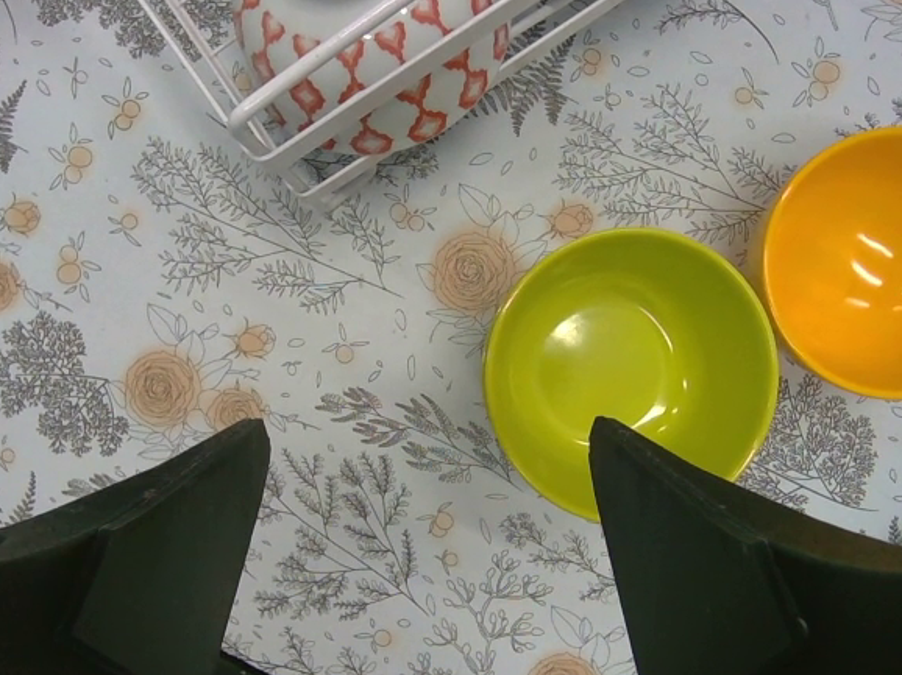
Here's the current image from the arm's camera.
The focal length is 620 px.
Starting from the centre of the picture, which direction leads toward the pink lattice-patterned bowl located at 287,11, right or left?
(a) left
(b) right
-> a
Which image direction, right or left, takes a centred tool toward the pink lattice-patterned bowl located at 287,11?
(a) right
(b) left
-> b
